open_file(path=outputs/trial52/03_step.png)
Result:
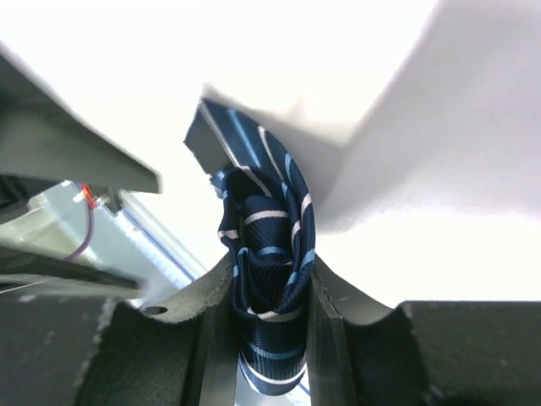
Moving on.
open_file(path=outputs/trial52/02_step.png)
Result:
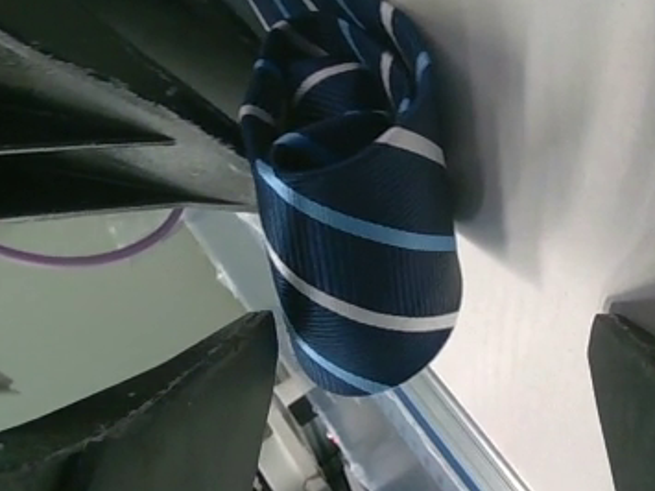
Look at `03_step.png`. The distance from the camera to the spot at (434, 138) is 12.4 cm.
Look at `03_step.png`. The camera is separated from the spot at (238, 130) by 15.1 cm.
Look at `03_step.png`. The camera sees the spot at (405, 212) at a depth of 15.3 cm.
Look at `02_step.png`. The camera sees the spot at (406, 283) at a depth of 15.2 cm.
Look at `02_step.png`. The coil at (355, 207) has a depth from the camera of 14.2 cm.
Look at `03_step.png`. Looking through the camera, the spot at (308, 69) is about 14.2 cm away.
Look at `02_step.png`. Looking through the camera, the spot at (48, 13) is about 14.1 cm away.
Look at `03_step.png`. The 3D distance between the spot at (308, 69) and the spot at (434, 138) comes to 6.0 cm.
